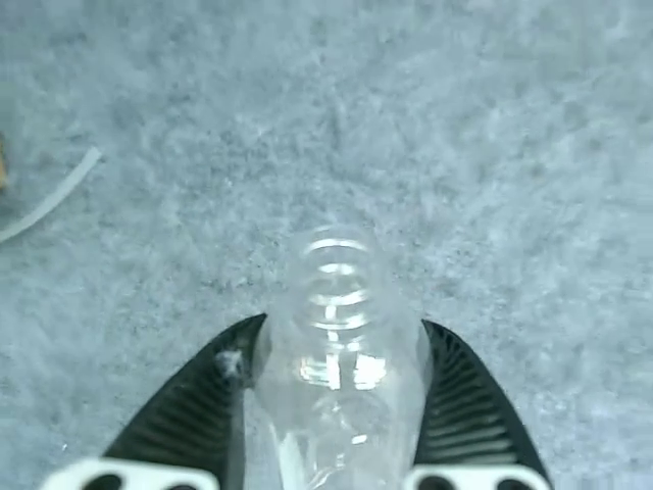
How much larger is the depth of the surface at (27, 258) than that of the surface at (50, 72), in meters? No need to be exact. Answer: 0.03 metres
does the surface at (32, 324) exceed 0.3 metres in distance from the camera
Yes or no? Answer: no
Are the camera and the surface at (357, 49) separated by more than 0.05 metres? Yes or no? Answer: yes
